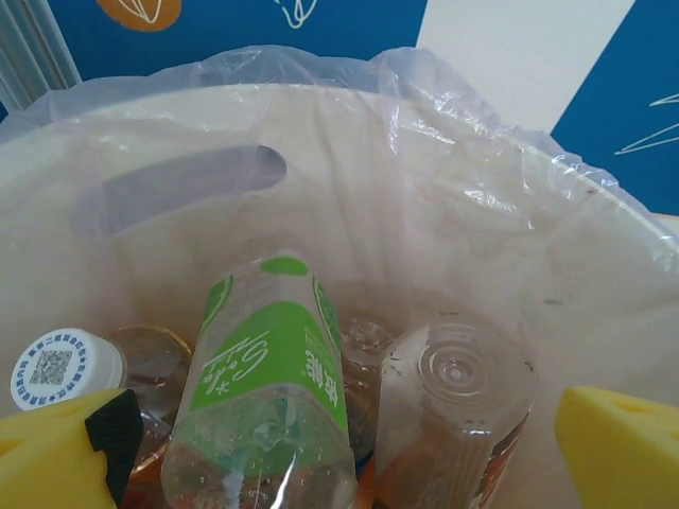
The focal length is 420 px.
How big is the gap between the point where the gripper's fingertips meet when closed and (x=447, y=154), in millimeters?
113

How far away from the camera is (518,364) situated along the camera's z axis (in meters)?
0.179

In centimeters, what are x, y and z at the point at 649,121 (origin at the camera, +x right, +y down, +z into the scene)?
(23.6, -10.1, 31.4)

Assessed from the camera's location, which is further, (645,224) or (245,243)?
(245,243)

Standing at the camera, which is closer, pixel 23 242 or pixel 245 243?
pixel 23 242

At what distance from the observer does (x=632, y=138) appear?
32.8cm

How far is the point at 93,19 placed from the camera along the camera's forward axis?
0.936 feet

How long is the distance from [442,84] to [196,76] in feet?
0.298

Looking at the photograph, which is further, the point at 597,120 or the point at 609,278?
the point at 597,120

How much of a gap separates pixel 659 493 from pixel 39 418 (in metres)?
0.106

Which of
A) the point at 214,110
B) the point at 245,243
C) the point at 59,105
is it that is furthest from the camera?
the point at 245,243

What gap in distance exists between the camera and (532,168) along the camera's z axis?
6.07 inches

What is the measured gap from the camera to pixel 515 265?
17.8cm

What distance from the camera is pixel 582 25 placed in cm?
26.3

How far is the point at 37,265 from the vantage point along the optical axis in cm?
16.0

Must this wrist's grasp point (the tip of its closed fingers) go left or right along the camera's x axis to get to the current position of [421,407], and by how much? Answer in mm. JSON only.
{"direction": "right", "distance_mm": 32}

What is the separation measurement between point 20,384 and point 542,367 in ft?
0.673

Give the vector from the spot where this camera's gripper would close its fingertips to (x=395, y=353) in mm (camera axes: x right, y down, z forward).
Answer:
(23, 10, 95)

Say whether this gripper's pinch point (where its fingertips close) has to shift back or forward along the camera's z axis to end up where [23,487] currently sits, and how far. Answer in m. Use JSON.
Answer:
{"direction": "back", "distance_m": 0.031}

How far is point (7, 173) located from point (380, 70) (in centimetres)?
13.1

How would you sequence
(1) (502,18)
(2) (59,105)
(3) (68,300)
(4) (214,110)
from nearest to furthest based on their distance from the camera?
1. (2) (59,105)
2. (4) (214,110)
3. (3) (68,300)
4. (1) (502,18)

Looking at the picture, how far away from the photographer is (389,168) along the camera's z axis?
18.0cm

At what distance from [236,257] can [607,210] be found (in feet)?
0.549

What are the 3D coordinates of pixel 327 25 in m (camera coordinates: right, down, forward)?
(-0.009, -0.152, 0.277)

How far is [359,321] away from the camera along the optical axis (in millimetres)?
258

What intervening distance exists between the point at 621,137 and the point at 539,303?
0.766 feet

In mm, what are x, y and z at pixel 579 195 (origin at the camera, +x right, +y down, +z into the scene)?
(86, -21, 148)
